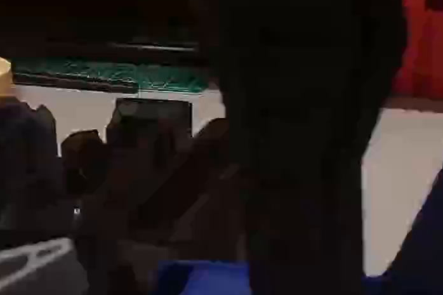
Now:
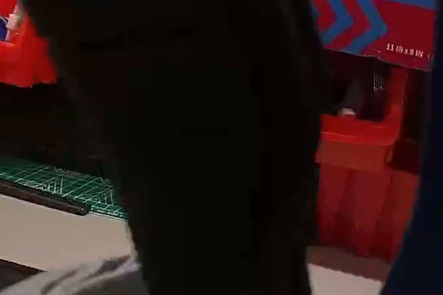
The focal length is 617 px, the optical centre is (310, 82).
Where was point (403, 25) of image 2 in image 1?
out of view
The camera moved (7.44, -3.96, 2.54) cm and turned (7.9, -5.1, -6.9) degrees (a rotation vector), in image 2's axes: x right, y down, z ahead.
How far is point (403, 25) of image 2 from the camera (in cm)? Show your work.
Same point in image 1: out of view, so can't triangulate
Estimated depth ≈ 35.7 cm
